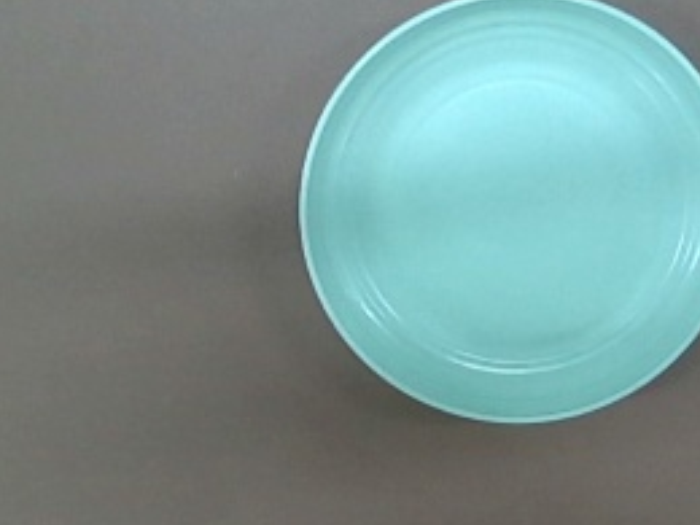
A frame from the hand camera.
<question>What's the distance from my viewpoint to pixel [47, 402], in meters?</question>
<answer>0.529 m</answer>
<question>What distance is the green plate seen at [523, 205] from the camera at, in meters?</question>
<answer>0.481 m</answer>
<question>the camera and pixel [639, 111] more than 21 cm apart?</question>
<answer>yes</answer>
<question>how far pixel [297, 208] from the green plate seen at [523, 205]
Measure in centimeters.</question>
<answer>10.5 cm</answer>
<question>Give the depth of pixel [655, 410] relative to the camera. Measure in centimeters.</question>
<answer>50.5 cm</answer>
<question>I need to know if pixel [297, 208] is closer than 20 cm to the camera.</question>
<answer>no</answer>
